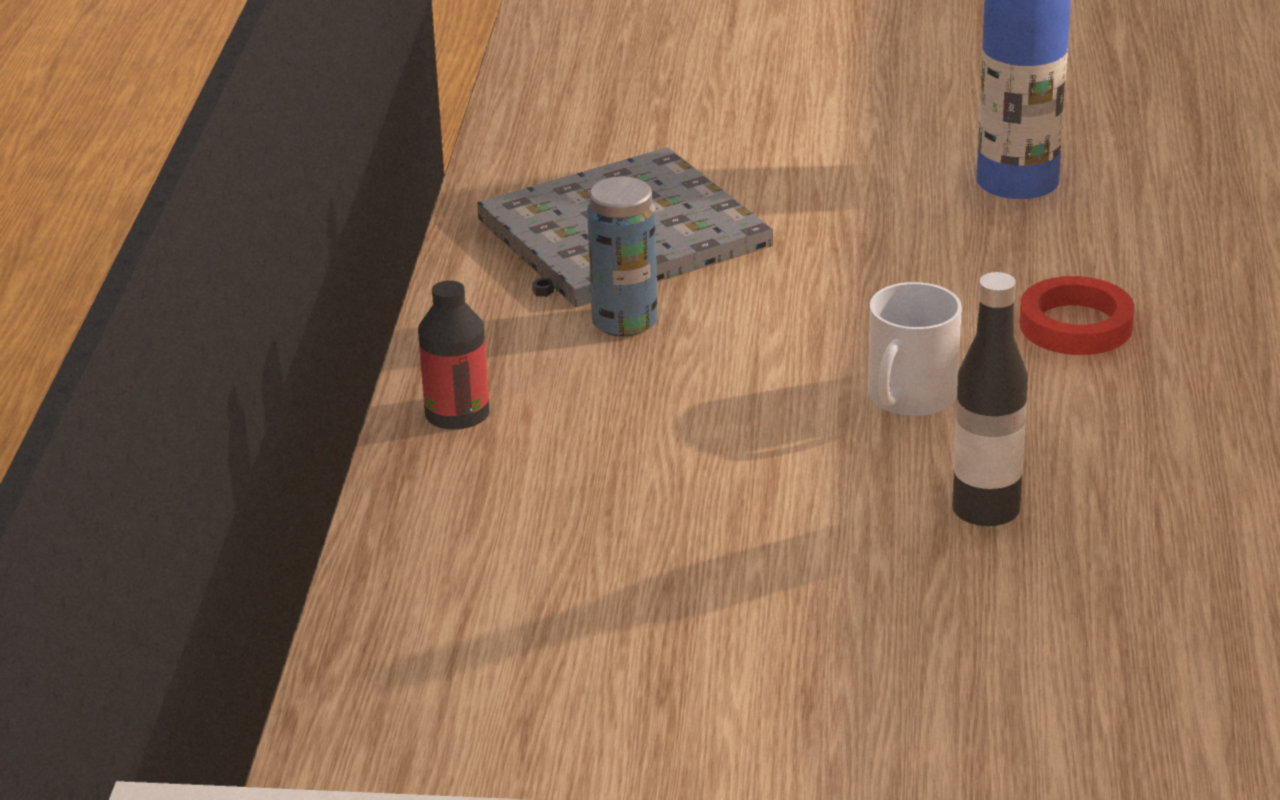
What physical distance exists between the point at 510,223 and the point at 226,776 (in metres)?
0.659

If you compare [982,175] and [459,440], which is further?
[982,175]

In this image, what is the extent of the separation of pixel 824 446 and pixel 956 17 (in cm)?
93.6

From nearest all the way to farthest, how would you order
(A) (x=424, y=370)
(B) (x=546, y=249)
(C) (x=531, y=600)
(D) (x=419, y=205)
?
(C) (x=531, y=600)
(A) (x=424, y=370)
(B) (x=546, y=249)
(D) (x=419, y=205)

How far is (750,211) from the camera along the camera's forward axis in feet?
9.409

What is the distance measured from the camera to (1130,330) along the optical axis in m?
2.677

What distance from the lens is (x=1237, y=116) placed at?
3.067 metres

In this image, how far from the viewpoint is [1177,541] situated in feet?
7.867

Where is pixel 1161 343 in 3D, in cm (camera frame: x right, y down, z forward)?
(50.3, -5.5, 267.1)

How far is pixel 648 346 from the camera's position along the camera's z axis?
2691 mm

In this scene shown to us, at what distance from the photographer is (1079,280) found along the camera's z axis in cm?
272.8

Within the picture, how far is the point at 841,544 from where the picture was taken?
7.897ft

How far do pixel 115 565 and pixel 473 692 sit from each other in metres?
0.306

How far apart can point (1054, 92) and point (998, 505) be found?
2.036ft

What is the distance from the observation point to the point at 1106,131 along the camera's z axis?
304.5 cm

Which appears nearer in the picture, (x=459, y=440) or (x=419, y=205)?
(x=459, y=440)

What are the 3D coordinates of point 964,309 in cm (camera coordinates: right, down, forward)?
(32.1, -8.9, 273.4)
